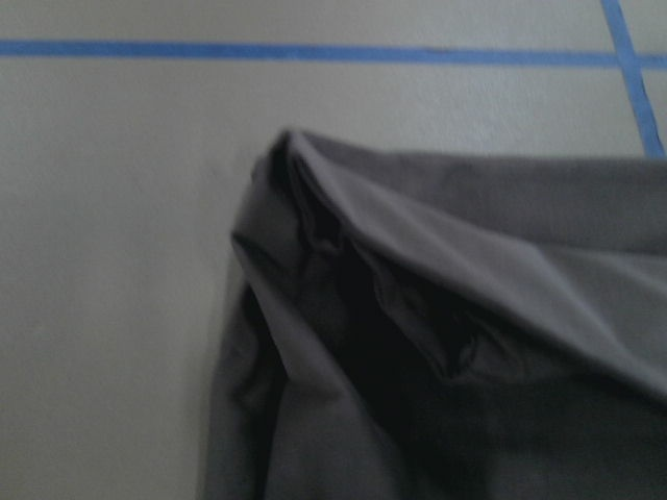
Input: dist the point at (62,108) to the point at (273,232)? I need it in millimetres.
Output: 120 mm
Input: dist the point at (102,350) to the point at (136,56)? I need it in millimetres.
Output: 139 mm
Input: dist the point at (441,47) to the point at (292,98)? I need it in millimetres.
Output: 80 mm
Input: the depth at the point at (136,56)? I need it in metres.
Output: 0.231 m
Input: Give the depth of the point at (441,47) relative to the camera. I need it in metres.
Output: 0.240 m
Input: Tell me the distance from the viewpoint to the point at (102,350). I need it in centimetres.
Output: 18.2 cm
